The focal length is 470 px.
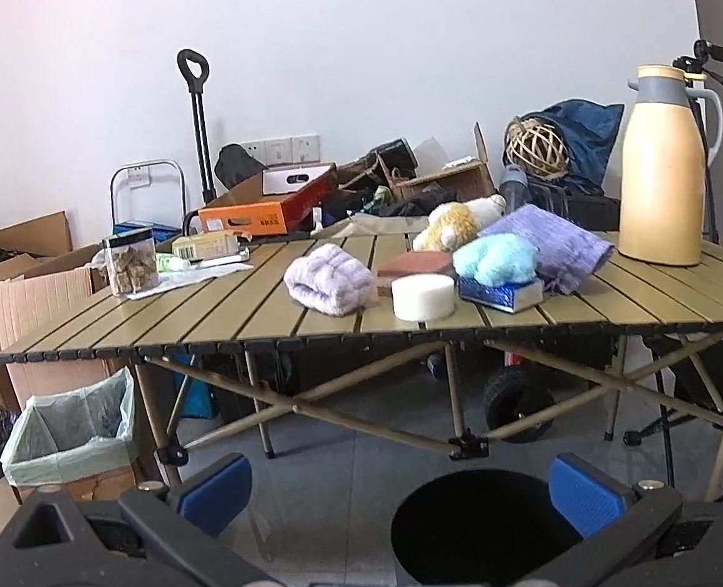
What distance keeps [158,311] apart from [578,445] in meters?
0.942

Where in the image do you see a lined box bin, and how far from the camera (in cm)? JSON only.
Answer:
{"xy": [70, 432], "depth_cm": 71.0}

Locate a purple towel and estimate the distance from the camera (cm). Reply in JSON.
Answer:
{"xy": [555, 243], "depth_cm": 50.4}

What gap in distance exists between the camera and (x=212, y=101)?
1.425 meters

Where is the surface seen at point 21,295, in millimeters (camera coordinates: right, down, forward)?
(-849, -22, 942)

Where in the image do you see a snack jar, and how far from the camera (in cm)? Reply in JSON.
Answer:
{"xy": [130, 262], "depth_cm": 67.2}

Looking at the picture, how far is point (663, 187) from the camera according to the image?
580 mm

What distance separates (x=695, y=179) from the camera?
0.564 m

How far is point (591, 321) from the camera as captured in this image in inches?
15.98

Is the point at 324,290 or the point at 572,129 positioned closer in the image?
the point at 324,290

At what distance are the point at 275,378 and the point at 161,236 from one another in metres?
0.664

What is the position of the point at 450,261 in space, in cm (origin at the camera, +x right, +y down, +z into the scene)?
(10.2, -3.8, 53.4)

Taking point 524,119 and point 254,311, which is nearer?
point 254,311

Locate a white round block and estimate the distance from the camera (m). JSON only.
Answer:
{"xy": [423, 296], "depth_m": 0.438}

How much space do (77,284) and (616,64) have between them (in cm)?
175.0

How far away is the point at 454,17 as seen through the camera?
4.337 feet

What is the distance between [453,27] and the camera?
1.330m

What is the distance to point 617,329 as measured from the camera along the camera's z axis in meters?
0.397

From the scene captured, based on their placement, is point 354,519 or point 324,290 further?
point 354,519

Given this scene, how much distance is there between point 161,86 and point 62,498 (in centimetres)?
166.6

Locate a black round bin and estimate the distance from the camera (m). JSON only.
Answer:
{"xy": [477, 528], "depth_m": 0.564}

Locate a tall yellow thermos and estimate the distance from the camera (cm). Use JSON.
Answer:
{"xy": [662, 174], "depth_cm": 57.6}

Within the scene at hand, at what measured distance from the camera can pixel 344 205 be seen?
109.2cm
